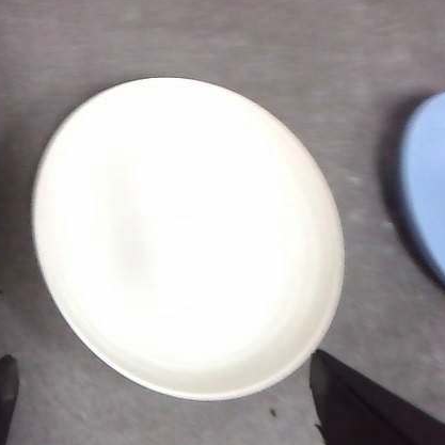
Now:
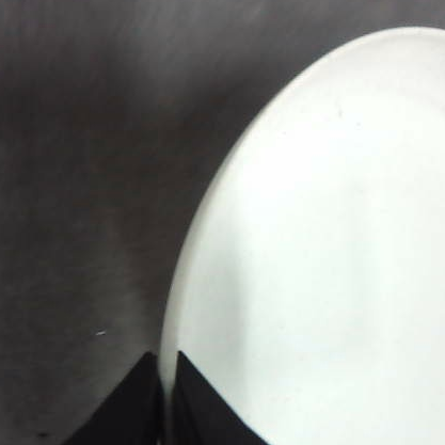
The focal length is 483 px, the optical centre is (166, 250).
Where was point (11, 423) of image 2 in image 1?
out of view
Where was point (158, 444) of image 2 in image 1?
on the gripper
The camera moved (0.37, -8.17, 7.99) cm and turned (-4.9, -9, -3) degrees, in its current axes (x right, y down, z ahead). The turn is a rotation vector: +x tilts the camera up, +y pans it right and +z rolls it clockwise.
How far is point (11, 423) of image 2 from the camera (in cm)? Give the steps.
In image 1: out of view, so can't triangulate
Estimated depth ≈ 20.6 cm
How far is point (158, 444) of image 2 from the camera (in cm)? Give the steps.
In image 1: it moves with the camera, so can't triangulate
Estimated depth ≈ 11.1 cm
